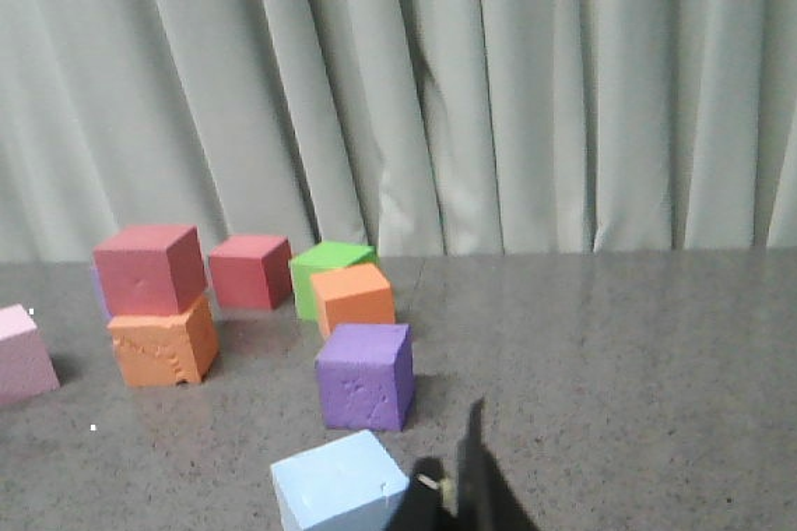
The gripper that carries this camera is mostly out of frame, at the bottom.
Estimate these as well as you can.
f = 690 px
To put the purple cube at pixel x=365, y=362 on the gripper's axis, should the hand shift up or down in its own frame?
Down.
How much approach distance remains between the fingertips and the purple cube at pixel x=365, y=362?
35 centimeters.
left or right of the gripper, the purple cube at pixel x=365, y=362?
Left.
